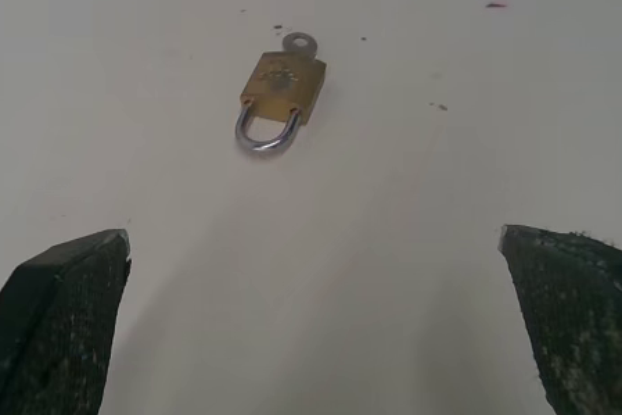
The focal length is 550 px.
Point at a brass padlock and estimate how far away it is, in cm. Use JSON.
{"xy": [280, 92], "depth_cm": 17.9}
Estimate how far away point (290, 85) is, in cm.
18.0
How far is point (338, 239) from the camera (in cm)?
15.2
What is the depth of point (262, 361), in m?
0.129
